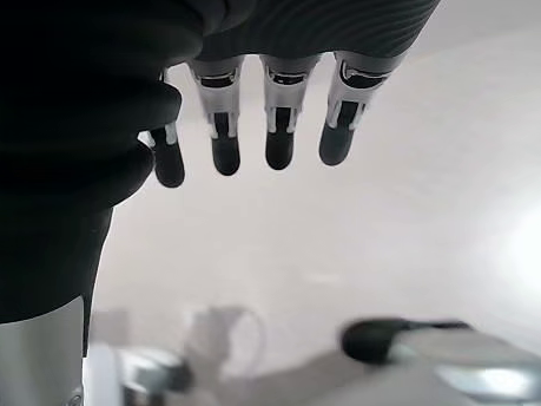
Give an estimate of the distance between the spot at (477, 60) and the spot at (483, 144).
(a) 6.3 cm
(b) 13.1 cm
(b)

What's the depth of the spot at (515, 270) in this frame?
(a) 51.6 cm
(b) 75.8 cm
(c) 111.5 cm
(a)

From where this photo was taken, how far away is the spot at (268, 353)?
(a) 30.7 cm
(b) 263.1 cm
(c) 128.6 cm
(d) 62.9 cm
(d)

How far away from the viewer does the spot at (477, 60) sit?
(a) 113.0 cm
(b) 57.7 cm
(b)

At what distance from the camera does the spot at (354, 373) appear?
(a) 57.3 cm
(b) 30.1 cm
(a)

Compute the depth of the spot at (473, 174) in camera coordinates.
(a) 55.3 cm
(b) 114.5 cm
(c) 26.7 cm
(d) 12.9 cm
(a)

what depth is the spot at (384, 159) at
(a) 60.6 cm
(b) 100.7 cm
(a)

